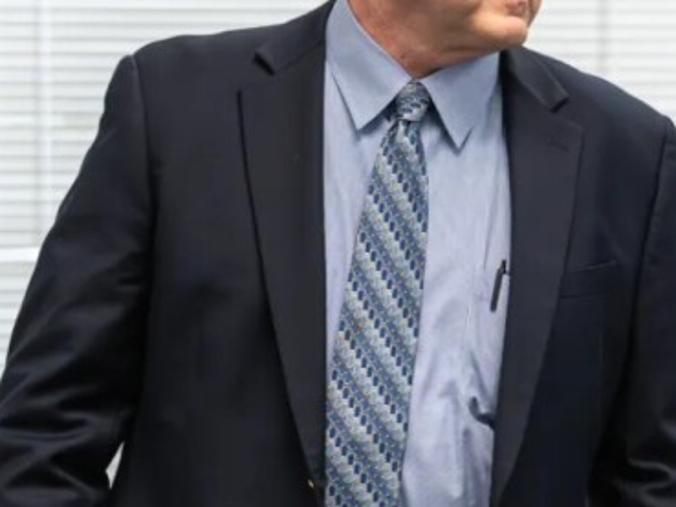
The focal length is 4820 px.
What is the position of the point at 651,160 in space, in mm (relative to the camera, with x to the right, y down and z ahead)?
(371, -111, 5697)

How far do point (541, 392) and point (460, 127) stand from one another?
366mm

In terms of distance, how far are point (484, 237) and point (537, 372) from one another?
0.79ft

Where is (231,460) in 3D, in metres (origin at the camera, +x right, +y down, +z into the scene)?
(-0.12, 0.23, 5.28)

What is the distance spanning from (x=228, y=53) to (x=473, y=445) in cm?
58

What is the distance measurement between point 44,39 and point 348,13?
2.88m

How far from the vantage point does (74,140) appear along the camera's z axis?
335 inches

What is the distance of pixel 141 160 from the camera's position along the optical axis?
5389 mm

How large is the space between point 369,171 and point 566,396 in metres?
0.35

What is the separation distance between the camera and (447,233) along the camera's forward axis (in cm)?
542

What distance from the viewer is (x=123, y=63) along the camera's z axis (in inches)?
217

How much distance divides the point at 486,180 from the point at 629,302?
9.0 inches

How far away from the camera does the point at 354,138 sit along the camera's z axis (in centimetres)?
552

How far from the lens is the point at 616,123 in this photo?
565 cm

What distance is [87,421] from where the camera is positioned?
17.5ft

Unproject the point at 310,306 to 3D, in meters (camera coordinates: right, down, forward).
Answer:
(-0.03, 0.06, 5.26)

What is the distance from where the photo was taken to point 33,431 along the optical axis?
5.30m

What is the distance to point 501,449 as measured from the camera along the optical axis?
5.24 meters

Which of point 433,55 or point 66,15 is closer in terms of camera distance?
point 433,55

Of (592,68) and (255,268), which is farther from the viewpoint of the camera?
(592,68)

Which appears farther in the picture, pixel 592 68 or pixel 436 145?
pixel 592 68
